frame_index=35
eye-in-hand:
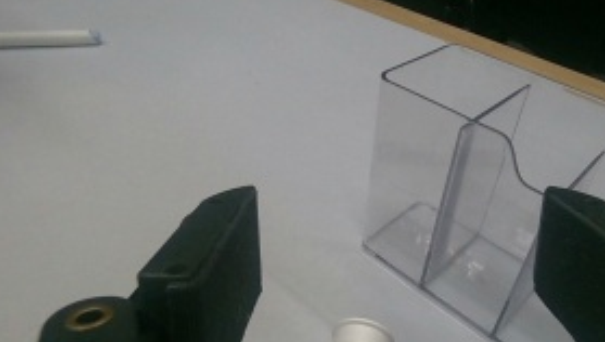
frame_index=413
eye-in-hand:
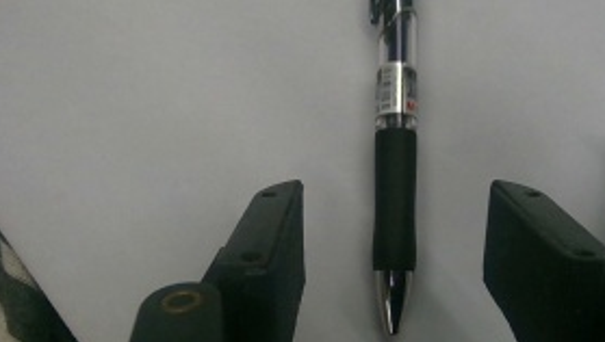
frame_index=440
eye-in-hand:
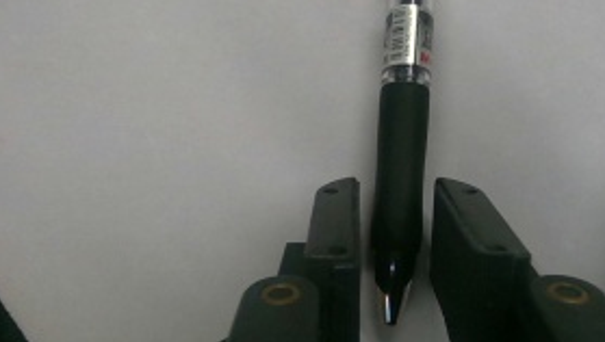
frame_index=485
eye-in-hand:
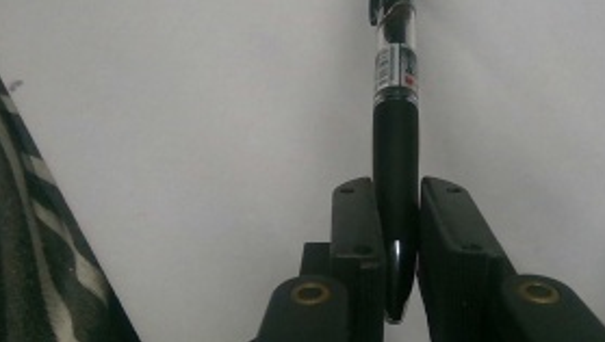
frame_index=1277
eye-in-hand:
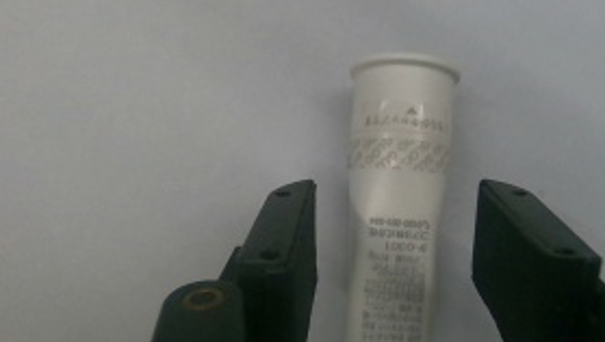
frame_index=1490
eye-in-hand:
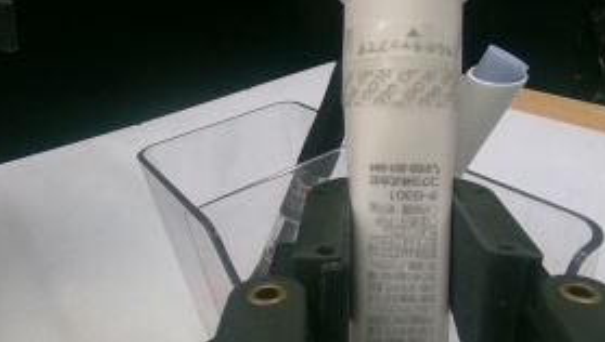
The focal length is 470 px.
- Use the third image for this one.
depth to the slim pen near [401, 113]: 10.6 cm
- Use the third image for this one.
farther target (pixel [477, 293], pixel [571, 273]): pixel [571, 273]
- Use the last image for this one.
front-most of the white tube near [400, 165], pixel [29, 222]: the white tube near [400, 165]
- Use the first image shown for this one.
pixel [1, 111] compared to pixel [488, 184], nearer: pixel [488, 184]
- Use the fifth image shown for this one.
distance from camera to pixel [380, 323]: 10.0 cm
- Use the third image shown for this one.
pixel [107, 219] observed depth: 11.3 cm
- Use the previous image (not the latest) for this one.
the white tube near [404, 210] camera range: 10.1 cm
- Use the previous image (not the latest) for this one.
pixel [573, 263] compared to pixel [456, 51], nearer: pixel [573, 263]
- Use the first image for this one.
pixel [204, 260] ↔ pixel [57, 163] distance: 27.4 cm
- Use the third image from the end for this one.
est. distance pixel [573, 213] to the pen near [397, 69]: 8.2 cm
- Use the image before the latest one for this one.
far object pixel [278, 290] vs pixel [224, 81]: pixel [224, 81]
